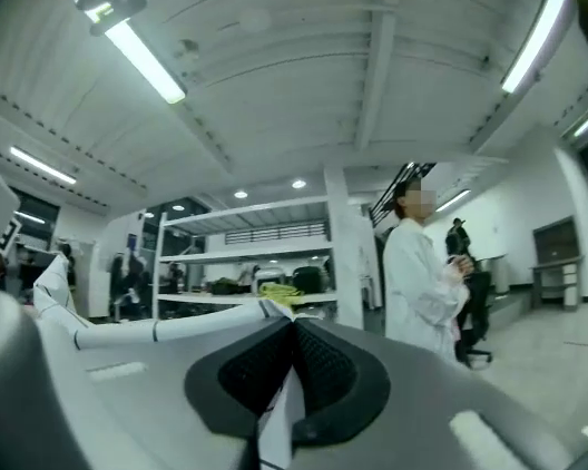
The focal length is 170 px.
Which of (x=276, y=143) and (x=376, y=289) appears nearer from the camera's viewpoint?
(x=276, y=143)

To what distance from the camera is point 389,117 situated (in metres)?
1.570

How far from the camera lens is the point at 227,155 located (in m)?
2.135

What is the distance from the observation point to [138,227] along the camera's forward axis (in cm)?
389.1

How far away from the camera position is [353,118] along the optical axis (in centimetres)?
165.0

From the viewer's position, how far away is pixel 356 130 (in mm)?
1809

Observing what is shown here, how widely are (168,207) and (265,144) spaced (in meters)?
5.489

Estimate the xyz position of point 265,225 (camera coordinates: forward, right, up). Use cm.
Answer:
(206.9, -35.2, 11.8)

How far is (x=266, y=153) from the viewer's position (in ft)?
7.142

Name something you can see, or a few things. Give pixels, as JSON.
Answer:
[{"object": "cloth", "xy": [276, 426]}]

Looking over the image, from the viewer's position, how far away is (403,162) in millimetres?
1933

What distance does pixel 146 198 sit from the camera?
2591 millimetres

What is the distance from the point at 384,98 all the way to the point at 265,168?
1.681 meters

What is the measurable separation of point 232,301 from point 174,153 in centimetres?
209.7

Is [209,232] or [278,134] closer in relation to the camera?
[278,134]

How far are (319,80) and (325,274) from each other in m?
1.822

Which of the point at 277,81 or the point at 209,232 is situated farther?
the point at 209,232

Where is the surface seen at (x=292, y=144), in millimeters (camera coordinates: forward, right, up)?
(2050, -23, 1189)
